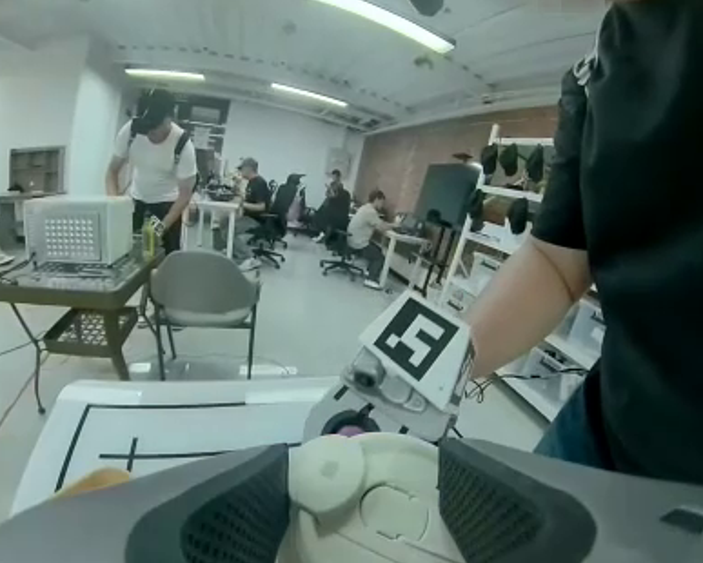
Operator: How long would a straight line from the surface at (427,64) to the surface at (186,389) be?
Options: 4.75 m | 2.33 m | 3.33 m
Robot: 3.33 m
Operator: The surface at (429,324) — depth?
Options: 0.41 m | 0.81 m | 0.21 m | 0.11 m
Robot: 0.21 m
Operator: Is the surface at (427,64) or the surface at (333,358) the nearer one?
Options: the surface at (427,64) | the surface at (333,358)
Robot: the surface at (333,358)
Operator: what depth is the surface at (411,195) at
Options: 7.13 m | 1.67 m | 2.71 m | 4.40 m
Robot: 4.40 m
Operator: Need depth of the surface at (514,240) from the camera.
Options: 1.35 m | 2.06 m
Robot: 2.06 m
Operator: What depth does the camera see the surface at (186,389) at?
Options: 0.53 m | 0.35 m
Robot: 0.35 m
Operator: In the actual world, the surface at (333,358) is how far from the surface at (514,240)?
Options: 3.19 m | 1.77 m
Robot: 1.77 m
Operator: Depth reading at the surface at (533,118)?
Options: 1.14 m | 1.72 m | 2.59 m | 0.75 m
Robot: 2.59 m
